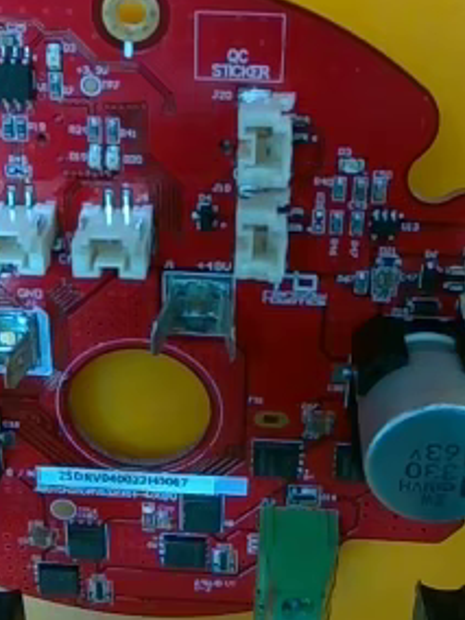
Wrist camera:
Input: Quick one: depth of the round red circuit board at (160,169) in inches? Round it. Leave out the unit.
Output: 4
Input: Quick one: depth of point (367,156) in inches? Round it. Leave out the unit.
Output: 4
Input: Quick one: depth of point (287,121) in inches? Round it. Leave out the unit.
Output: 3
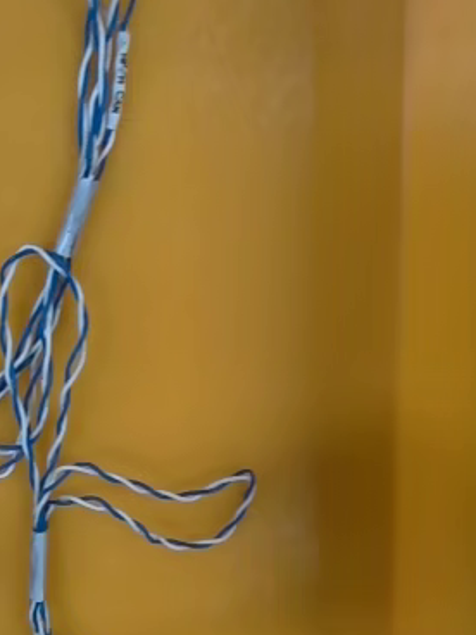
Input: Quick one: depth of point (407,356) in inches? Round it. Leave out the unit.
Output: 7
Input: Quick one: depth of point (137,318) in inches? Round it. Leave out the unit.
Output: 7
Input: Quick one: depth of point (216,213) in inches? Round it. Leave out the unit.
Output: 6
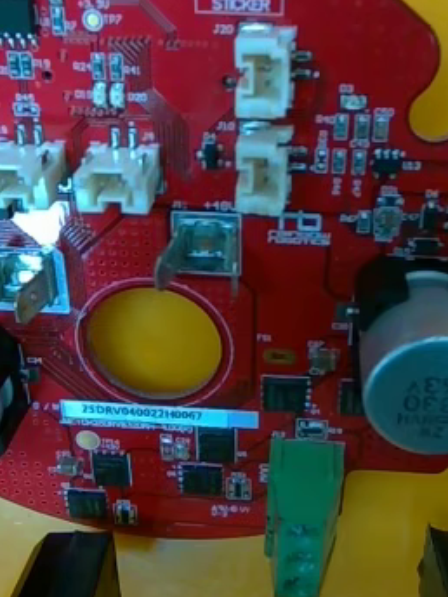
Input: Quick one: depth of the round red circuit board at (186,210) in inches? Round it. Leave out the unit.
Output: 3
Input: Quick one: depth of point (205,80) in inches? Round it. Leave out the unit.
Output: 3
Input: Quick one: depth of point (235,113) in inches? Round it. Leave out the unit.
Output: 3
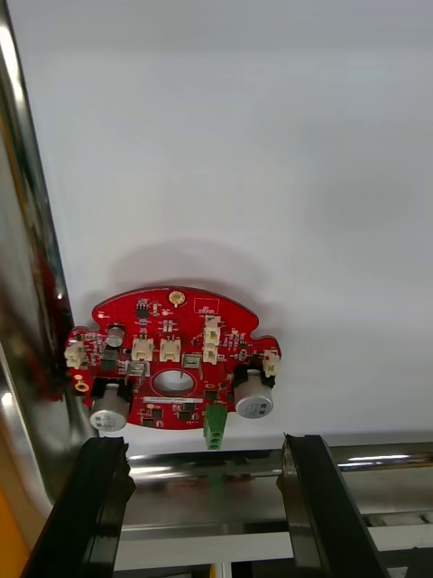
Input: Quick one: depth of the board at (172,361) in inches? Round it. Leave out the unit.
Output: 6
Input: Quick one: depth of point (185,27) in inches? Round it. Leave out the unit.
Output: 4
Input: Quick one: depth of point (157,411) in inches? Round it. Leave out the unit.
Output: 7
